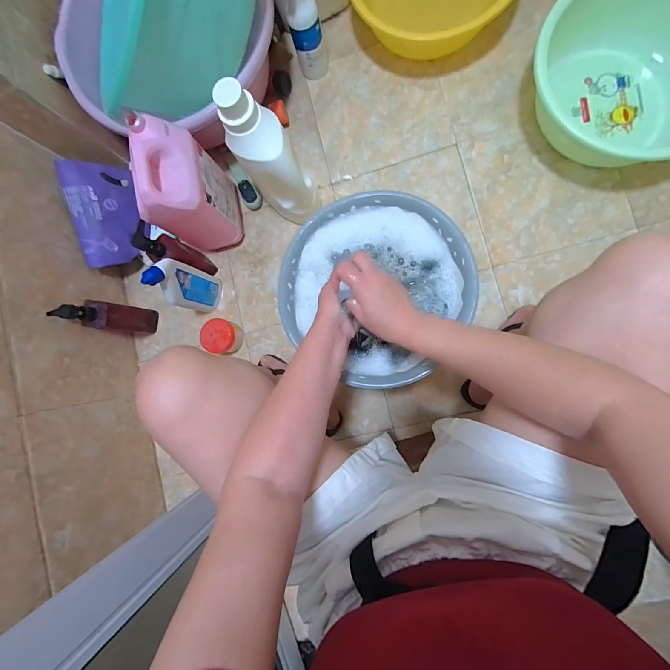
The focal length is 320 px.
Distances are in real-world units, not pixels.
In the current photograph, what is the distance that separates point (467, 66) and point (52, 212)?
84.8 centimetres

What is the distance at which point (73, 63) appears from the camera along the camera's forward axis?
55.5cm

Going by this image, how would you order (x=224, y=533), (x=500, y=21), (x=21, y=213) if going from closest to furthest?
(x=224, y=533) < (x=21, y=213) < (x=500, y=21)

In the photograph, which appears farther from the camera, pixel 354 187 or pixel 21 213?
pixel 354 187

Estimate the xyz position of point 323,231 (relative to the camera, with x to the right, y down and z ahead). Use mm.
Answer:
(-18, -163, 505)

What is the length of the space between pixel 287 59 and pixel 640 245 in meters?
0.753

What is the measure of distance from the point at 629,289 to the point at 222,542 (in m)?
0.378

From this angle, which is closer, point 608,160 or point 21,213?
point 21,213

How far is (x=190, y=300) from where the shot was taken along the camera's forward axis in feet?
2.083

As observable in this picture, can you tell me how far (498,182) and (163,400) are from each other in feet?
2.350

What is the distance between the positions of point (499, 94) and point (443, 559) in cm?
81.2

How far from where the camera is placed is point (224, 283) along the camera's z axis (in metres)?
0.720

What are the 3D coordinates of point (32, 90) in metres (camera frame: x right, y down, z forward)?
(-0.487, -0.393, 0.519)

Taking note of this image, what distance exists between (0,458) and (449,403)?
712 millimetres

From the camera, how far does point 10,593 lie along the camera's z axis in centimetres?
37.4

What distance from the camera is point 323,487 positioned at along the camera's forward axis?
0.369m

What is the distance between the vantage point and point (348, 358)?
49.7cm

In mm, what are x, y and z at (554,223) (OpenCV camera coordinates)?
(439, -224, 646)

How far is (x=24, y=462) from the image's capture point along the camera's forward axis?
43.2 centimetres

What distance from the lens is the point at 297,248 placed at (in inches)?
19.92

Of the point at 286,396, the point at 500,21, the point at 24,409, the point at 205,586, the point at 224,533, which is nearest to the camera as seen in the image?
the point at 205,586

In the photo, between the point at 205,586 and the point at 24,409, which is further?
the point at 24,409

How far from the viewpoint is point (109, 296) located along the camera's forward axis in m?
0.655
